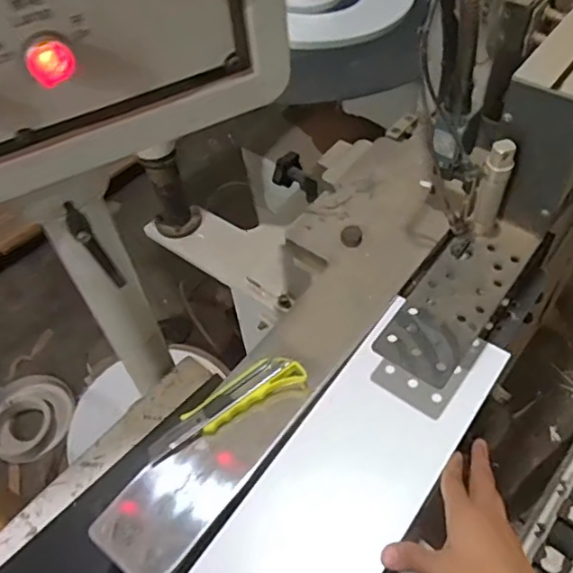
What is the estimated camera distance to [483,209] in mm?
620

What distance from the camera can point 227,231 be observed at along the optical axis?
46.59 inches

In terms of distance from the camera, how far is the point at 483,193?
606mm

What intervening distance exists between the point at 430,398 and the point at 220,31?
1.333 ft

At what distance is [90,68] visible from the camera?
392mm

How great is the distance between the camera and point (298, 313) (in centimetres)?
65.6

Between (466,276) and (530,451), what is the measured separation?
1.036 m

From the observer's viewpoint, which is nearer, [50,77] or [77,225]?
[50,77]

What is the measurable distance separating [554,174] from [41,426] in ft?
4.810

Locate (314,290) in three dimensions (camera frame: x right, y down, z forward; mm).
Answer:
(33, 5, 668)

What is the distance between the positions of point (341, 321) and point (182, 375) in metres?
0.228

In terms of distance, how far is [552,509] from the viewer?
21.58 inches

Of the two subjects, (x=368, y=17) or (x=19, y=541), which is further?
(x=368, y=17)

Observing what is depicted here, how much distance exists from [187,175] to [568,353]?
1.386 meters

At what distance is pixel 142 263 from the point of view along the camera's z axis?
5.851 feet

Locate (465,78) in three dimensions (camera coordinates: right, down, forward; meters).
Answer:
(0.185, -0.215, 0.593)

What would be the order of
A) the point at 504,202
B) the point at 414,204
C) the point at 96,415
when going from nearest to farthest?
the point at 504,202, the point at 414,204, the point at 96,415

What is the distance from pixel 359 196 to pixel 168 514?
470 millimetres

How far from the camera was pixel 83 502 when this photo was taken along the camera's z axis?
0.643 meters

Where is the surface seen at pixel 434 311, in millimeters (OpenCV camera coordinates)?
(153, 26, 593)

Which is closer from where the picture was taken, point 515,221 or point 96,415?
point 515,221

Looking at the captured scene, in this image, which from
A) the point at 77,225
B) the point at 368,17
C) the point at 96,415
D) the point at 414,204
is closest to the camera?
the point at 77,225

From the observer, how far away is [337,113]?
136.0 cm
